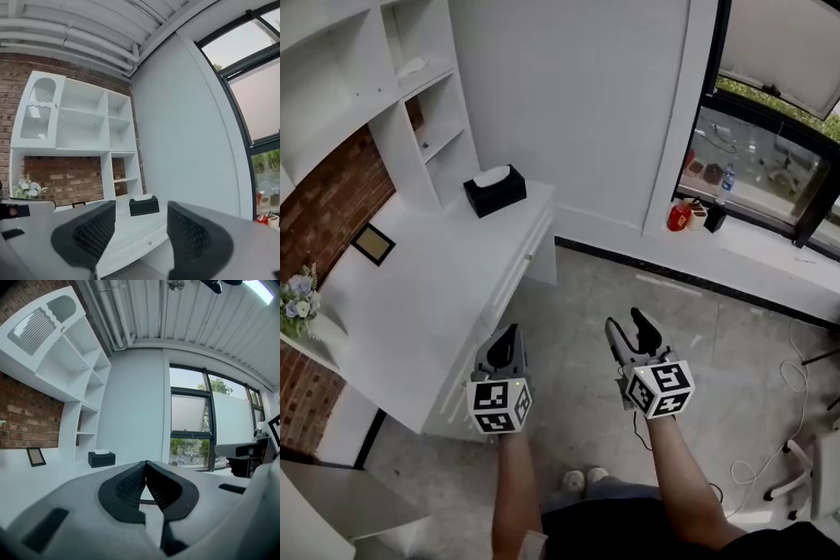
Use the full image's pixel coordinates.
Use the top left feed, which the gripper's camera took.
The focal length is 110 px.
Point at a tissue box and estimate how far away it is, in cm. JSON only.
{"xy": [145, 208], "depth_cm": 69.6}
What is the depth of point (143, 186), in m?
1.373
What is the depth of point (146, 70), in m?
1.504
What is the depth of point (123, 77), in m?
1.697
